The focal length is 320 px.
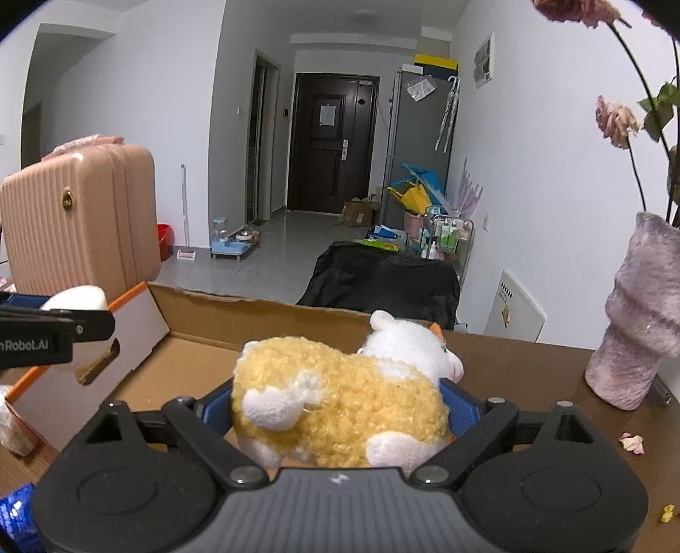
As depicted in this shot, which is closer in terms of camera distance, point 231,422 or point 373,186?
point 231,422

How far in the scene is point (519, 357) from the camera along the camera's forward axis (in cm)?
37.6

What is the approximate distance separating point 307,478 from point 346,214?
161.44 inches

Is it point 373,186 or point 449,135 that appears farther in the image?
point 373,186

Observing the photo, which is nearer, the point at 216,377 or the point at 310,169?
the point at 216,377

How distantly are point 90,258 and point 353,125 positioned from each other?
4407 mm

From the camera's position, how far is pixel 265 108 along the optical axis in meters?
3.236

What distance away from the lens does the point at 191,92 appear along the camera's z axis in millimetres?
1952

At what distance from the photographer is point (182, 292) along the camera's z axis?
1.045 ft

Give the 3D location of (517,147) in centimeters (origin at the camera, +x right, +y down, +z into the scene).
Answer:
(77.6, -70.0, 110.4)

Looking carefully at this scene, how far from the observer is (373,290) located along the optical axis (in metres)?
1.078

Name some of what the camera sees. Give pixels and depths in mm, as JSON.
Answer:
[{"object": "toy sheep", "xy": [340, 400], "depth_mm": 106}]

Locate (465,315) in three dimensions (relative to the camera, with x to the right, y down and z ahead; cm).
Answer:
(70.1, 4.8, 168.8)

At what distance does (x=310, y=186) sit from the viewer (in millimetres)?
4380

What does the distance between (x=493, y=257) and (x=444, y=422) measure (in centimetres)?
146.7

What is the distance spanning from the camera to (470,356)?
0.372 metres

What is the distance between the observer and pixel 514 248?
1146 mm

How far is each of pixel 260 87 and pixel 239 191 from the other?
1.333 meters
